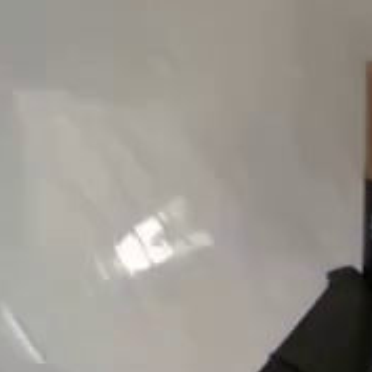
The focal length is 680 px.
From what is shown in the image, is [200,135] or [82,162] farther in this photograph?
[82,162]

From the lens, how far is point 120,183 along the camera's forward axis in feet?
0.551

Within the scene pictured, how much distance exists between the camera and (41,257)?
19.1cm

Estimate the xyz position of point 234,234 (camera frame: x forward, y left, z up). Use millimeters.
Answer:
(154, -11, -11)

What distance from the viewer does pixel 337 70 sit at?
0.129 metres

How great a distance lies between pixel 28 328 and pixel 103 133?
6.8cm

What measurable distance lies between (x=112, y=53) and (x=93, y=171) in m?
0.030

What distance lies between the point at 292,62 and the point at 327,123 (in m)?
0.014

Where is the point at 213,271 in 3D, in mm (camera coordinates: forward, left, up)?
(160, -7, -20)

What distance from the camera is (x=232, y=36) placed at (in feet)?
0.457

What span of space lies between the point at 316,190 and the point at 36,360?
0.106 m

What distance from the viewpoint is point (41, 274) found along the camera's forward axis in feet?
0.633

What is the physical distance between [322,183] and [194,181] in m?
0.031

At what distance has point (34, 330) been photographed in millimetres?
202

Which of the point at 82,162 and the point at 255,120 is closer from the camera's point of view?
the point at 255,120

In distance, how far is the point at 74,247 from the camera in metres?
0.183

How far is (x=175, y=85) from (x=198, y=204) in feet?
0.089

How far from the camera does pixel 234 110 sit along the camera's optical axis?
0.144 meters

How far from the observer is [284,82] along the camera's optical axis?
136mm

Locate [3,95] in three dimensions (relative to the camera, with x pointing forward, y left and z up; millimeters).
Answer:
(180, 43, 22)
